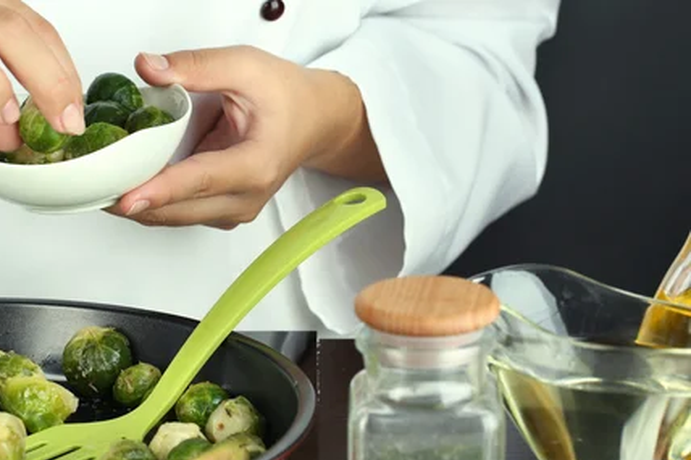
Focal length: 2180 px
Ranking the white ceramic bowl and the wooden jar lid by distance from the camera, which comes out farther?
white ceramic bowl
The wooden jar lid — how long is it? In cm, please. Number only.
4.9
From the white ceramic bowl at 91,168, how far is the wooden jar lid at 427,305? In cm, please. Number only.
20.3
